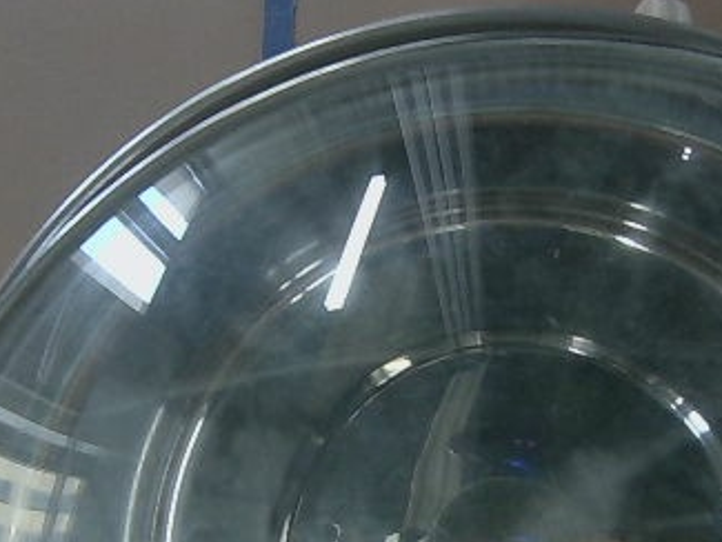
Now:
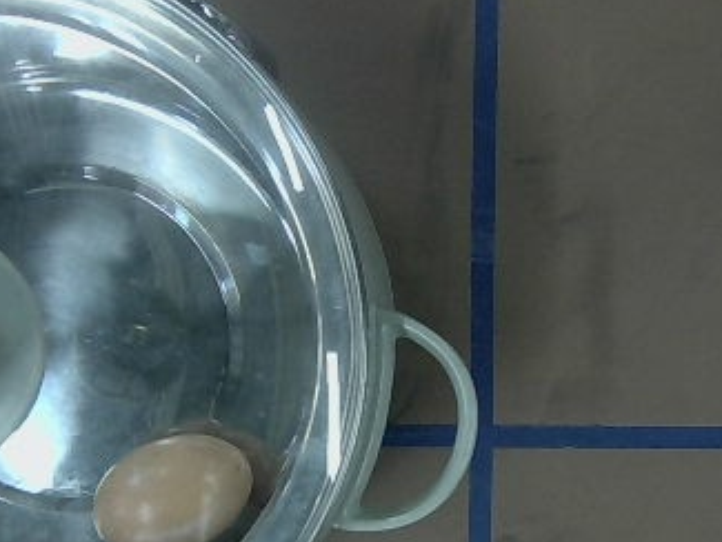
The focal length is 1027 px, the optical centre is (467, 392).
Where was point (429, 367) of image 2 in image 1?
out of view
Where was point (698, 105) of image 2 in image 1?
out of view
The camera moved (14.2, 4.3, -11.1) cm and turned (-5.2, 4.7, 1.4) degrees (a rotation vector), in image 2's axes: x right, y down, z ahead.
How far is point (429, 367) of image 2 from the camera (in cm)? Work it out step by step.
Match in image 1: out of view, so can't triangulate
Depth by eye: about 44.2 cm
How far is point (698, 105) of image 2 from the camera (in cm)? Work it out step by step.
Match in image 1: out of view, so can't triangulate
Depth by eye: about 44.1 cm
